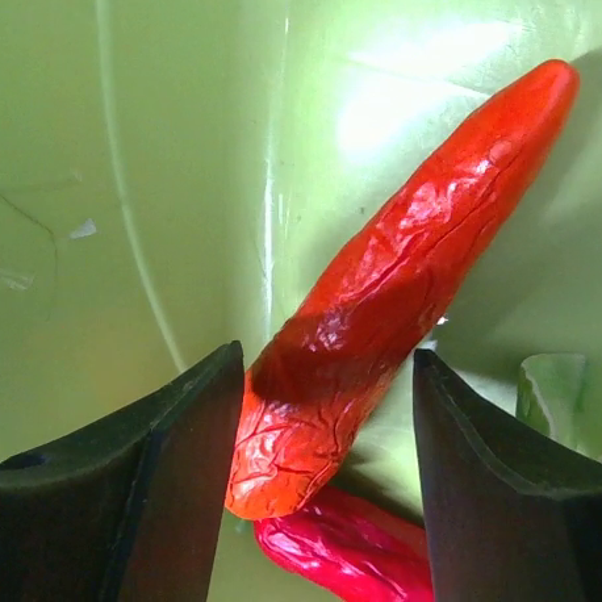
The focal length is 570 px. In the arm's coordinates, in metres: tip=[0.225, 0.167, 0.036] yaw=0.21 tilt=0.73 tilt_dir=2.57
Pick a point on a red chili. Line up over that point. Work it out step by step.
Red chili: at (327, 364)
Where the gripper would land: (326, 355)
Gap right in the picture ≈ 0.011 m
Gap up in the picture ≈ 0.007 m
Picture right, in the arm's axes = (cos(yaw), sin(yaw)) = (cos(0.21), sin(0.21)) = (0.978, 0.208)
Picture up, in the arm's axes = (-sin(yaw), cos(yaw)) = (-0.208, 0.978)
Move = gap right · picture right + gap up · picture up = 0.011 · (0.978, 0.208) + 0.007 · (-0.208, 0.978) = (0.009, 0.009) m
Target = tip + move = (0.225, 0.167) + (0.009, 0.009) = (0.234, 0.176) m
Distance to move = √(0.009² + 0.009²) = 0.013 m
Lined up before moving (within 0.02 m)? 0.013 < 0.02, so yes
